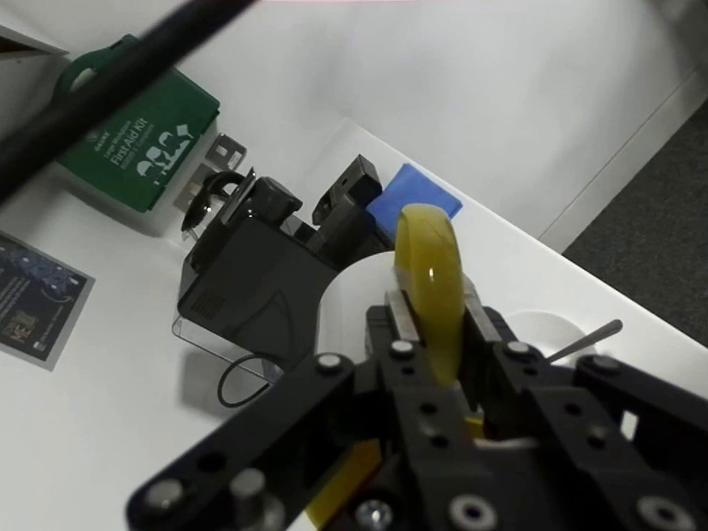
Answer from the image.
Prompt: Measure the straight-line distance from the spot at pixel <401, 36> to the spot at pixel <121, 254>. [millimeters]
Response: 884

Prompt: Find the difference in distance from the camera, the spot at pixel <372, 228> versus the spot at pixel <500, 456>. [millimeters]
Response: 760

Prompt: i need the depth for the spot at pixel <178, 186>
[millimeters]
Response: 1317

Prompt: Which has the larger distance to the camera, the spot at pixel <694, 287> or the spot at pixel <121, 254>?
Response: spot at pixel <694, 287>

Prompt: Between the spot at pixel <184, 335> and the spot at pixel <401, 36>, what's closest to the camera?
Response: spot at pixel <184, 335>

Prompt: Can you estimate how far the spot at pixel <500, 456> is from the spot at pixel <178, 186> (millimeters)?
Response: 1339

